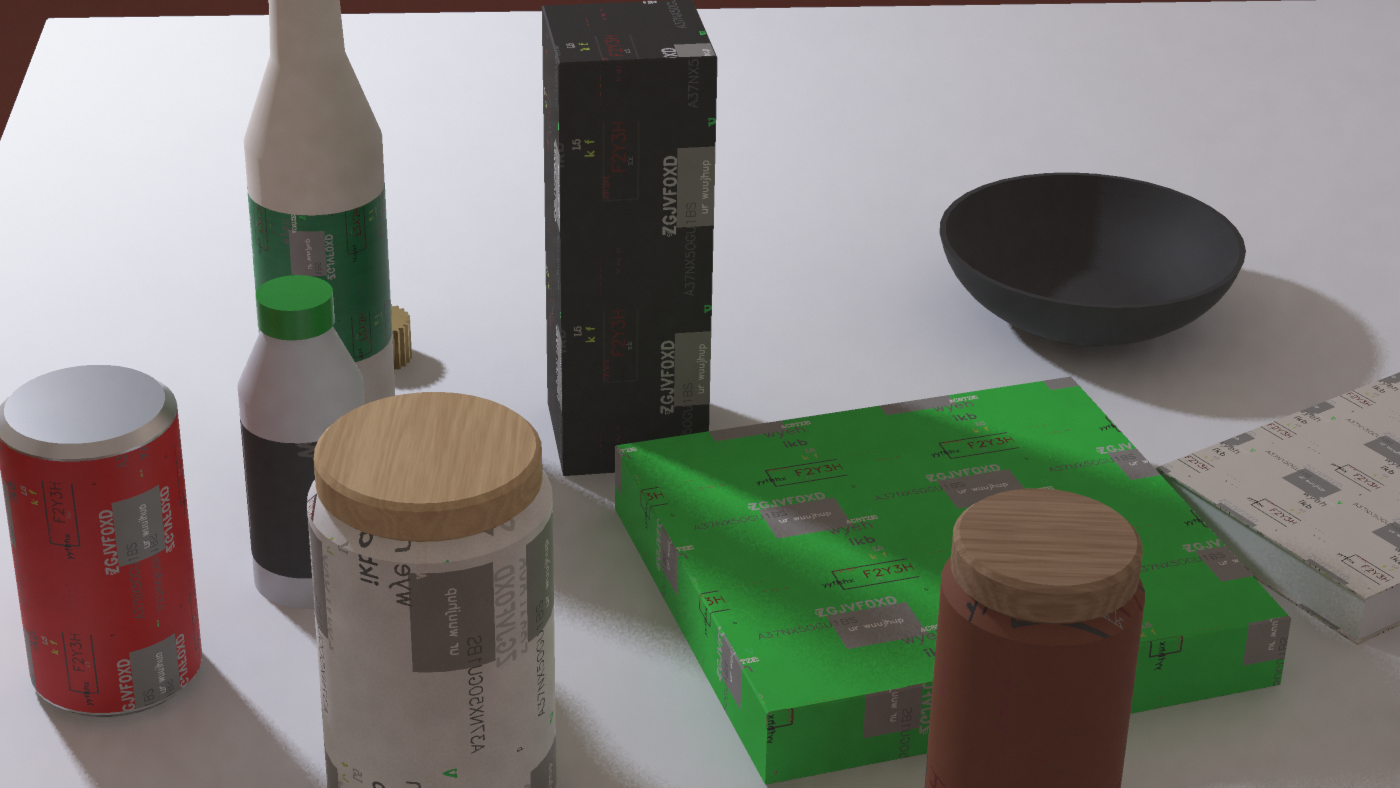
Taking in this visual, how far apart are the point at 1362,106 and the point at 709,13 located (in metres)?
0.412

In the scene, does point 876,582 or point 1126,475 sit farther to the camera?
point 1126,475

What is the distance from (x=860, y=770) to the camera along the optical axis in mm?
933

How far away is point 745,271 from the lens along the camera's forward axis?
50.64 inches

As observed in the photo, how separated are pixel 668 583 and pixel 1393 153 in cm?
62.1

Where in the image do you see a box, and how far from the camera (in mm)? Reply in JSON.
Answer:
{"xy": [863, 549], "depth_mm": 1002}

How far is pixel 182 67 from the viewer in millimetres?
1507

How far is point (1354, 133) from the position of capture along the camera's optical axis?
145.3 centimetres

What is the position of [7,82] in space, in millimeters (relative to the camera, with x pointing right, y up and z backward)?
(-998, 449, -3591)

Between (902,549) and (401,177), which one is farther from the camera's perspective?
(401,177)

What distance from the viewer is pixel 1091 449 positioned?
1073 millimetres

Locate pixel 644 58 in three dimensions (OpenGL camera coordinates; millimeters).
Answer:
(-23, 137, -1017)

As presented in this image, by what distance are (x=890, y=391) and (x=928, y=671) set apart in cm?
27.1

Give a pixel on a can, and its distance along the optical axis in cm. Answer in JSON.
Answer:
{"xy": [100, 539], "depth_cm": 90.9}

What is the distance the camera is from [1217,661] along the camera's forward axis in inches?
38.03

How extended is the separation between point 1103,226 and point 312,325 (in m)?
0.491

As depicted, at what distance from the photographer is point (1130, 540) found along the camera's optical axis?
31.91 inches

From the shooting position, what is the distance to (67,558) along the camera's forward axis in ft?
2.992

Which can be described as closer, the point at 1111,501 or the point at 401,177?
the point at 1111,501
